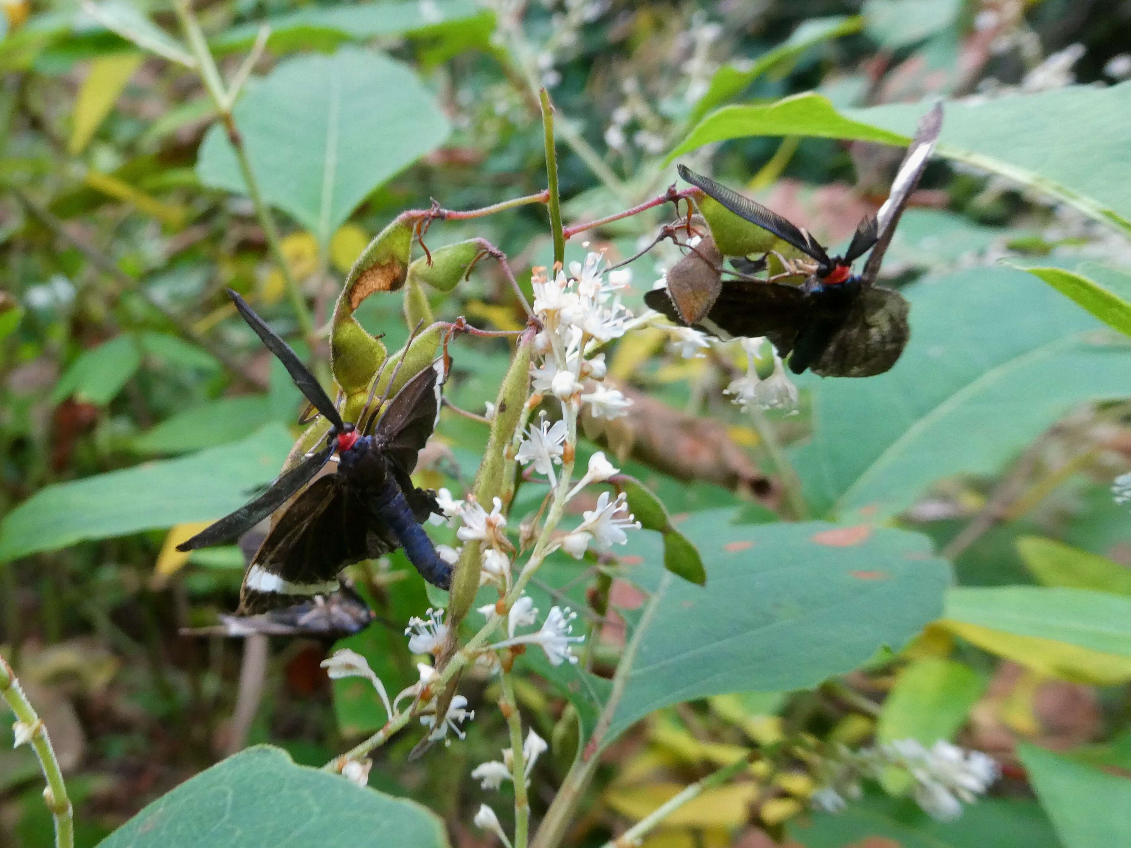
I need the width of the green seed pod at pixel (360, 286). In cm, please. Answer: 0.7 cm
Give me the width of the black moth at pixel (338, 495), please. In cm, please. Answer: 4.5 cm
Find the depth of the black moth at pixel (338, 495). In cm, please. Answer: 14.1 cm
